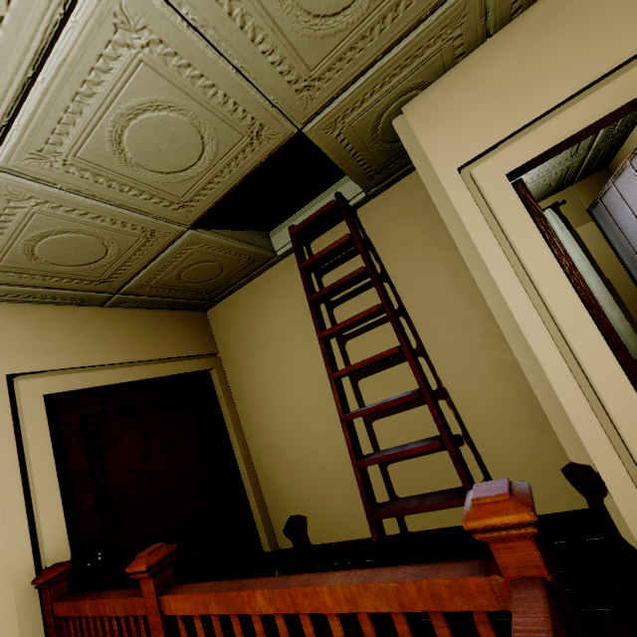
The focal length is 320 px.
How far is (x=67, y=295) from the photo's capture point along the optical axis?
2406 mm

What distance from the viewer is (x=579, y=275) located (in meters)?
1.57

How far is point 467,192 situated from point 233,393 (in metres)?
2.92

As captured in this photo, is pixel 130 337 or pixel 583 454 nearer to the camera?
pixel 583 454

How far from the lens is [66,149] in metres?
1.39

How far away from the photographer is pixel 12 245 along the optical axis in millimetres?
1773

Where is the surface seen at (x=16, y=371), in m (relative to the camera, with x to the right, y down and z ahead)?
(-2.00, 0.35, 2.11)

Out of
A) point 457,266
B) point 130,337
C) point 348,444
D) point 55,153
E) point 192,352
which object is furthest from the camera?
point 192,352

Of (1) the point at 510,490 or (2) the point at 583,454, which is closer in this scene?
(1) the point at 510,490

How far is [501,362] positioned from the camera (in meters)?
2.25

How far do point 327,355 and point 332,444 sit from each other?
3.29 feet

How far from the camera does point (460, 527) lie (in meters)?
2.37

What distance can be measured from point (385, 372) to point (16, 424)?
8.46ft

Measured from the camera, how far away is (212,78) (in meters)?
1.34

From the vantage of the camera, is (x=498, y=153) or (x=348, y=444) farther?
(x=348, y=444)

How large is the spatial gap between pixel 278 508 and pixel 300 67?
352 centimetres

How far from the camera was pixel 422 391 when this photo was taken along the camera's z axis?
1977mm

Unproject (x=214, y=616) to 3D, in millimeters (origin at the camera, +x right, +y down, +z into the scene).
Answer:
(-372, 1067, 1140)

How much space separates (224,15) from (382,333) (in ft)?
7.06

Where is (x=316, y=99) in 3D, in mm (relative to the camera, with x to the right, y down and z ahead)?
(-13, -1113, 1615)

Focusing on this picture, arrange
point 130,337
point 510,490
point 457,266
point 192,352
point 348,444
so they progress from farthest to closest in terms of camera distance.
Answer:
1. point 192,352
2. point 130,337
3. point 457,266
4. point 348,444
5. point 510,490

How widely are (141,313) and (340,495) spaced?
2.51 metres

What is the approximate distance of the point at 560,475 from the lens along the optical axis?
2078 millimetres
